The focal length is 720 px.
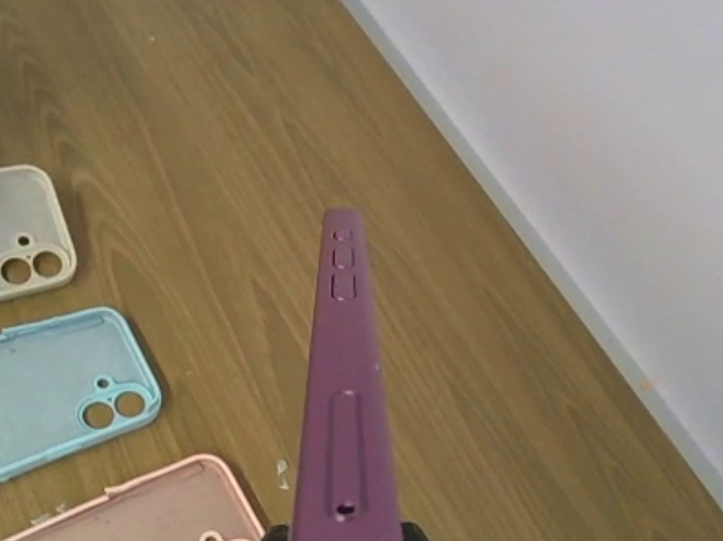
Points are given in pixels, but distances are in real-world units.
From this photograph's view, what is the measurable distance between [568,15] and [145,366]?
37.0cm

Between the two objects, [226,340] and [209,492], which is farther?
[226,340]

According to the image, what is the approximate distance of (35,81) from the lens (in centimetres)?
50.0

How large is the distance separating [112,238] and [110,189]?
0.040 meters

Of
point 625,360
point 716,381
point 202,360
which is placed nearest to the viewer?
point 202,360

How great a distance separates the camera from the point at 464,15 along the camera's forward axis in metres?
0.596

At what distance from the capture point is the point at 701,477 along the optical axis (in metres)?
0.490

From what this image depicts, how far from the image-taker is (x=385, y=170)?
556 millimetres

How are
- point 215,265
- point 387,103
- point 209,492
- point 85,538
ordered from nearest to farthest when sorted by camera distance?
point 85,538 < point 209,492 < point 215,265 < point 387,103

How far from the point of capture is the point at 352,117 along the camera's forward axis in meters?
0.581

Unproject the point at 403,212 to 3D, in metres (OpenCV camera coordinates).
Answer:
(0.031, -0.042, 0.535)

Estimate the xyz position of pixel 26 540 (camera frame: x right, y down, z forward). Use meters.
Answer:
(-0.158, 0.127, 0.323)

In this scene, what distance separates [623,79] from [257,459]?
34.3cm

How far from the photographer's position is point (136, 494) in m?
0.353

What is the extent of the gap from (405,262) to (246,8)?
0.279 m

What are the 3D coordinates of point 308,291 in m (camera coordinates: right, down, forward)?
(-0.035, 0.014, 0.466)

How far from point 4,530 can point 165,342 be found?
5.16 inches

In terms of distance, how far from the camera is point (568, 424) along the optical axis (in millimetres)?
467

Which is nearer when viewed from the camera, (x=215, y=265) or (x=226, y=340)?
(x=226, y=340)

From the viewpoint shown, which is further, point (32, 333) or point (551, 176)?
point (551, 176)

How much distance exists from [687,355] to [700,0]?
0.752ft

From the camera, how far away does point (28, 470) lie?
342mm

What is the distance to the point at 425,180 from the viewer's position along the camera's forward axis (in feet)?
1.852
